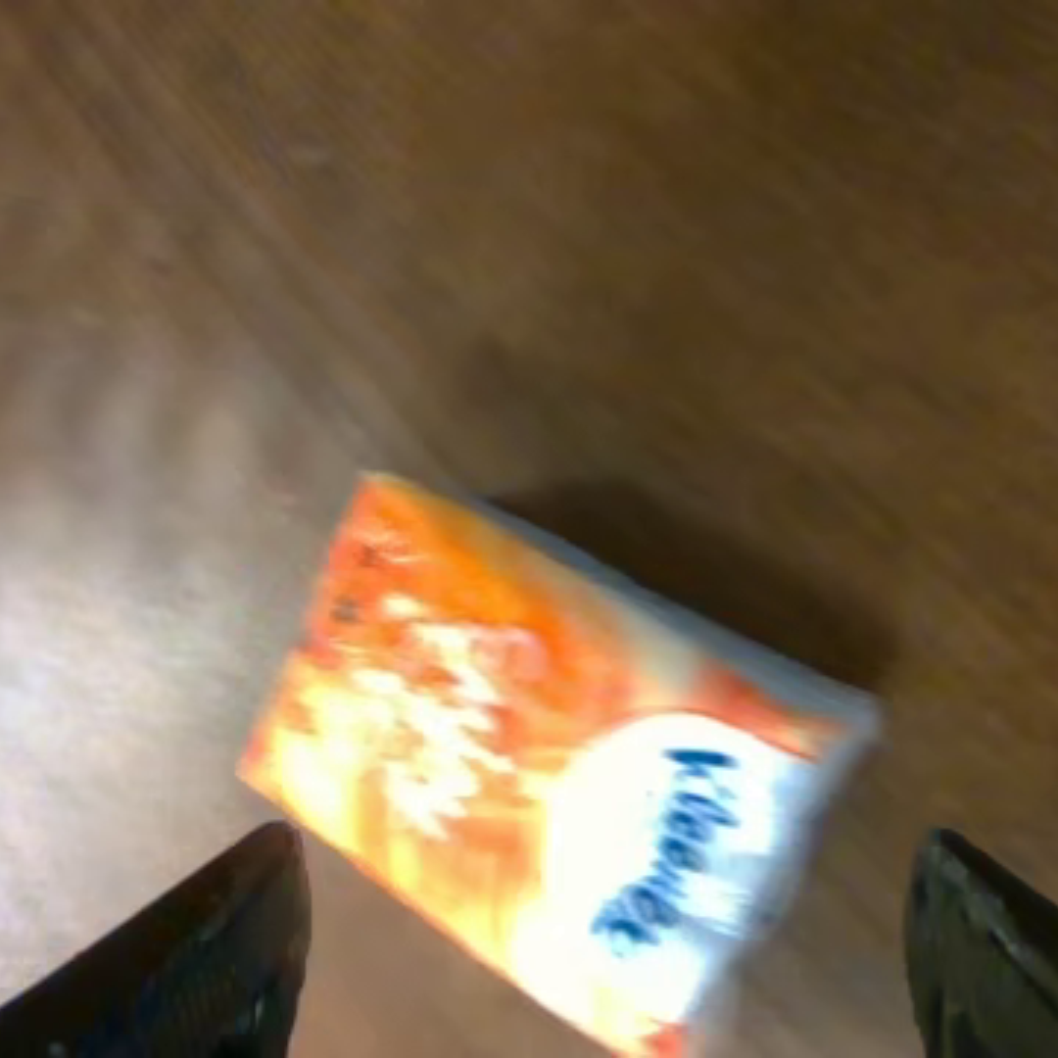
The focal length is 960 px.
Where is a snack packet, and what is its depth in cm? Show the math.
Position in the image: (562, 759)
Edges: (451, 934), (630, 583)
Size in pixels = √((630 − 451)² + (934 − 583)²) = 394 px
Physical size ≈ 5.1 cm
Depth = focal length × physical size / size in pixels = 960 × 5.1 / 394 = 12.4 cm
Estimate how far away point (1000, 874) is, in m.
0.082
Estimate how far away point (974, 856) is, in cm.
8.5
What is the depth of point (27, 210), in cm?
21.1
